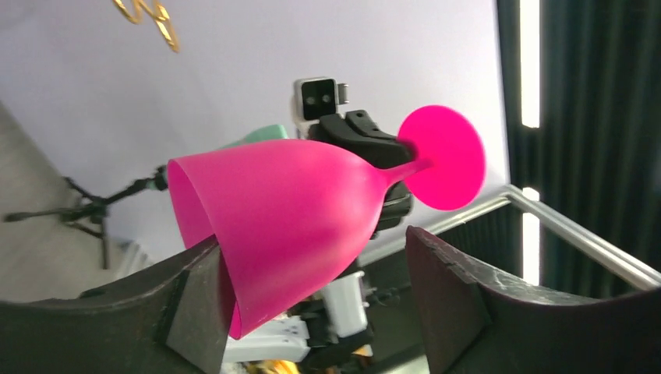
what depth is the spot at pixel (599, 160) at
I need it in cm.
about 185.9 cm
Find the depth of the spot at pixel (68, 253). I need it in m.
about 0.541 m
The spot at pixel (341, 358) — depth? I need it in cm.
about 58.3 cm
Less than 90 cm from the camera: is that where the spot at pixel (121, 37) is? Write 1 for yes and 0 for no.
1
